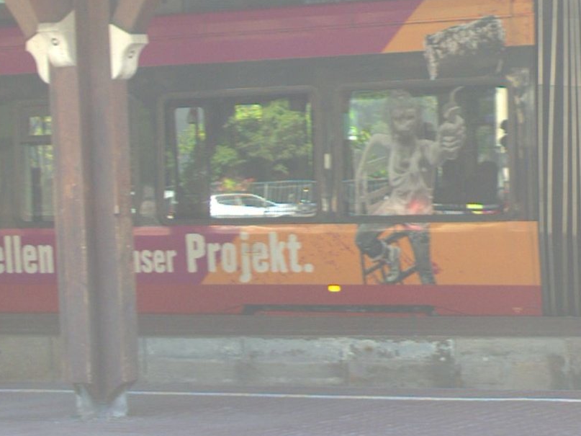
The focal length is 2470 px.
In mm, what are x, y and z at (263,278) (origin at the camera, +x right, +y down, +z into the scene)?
(-266, 573, 23690)

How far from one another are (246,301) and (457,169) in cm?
268

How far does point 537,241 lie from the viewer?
22021 mm

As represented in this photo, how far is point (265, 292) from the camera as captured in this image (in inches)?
933

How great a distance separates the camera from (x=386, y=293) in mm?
22983

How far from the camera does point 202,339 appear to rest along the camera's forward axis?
2149 centimetres

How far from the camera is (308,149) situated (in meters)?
26.2

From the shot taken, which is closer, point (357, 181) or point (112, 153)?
point (112, 153)

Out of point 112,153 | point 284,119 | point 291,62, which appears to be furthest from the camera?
point 284,119

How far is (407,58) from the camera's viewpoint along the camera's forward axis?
22748 mm

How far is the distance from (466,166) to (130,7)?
8.17 metres

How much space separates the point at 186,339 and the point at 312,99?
3.07 meters

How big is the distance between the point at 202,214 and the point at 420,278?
2.84m

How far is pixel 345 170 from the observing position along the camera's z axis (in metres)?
22.9

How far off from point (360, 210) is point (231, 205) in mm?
3705

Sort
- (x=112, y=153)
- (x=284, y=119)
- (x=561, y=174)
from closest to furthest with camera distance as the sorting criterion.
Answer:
1. (x=112, y=153)
2. (x=561, y=174)
3. (x=284, y=119)

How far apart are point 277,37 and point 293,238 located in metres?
1.90

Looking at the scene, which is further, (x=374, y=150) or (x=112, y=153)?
(x=374, y=150)

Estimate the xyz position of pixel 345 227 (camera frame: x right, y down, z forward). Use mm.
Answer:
(513, 87, 23107)

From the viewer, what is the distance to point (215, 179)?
946 inches

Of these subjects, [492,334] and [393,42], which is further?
[393,42]

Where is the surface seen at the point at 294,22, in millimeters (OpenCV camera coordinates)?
(43, -1837, 23406)

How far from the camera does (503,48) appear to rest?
2217cm
